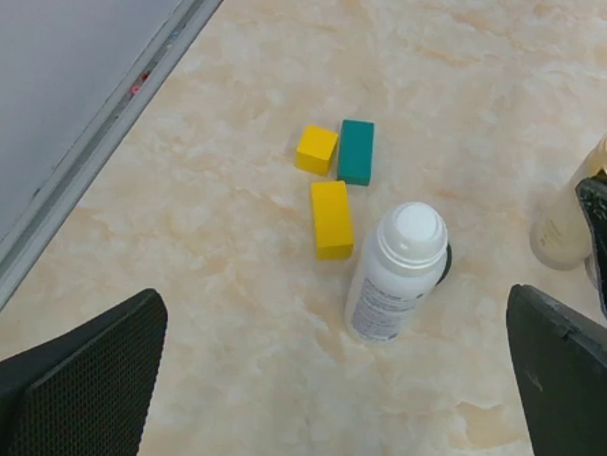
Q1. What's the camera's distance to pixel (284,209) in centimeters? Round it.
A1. 44

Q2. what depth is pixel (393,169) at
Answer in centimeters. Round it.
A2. 45

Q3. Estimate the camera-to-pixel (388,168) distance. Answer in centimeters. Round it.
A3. 45

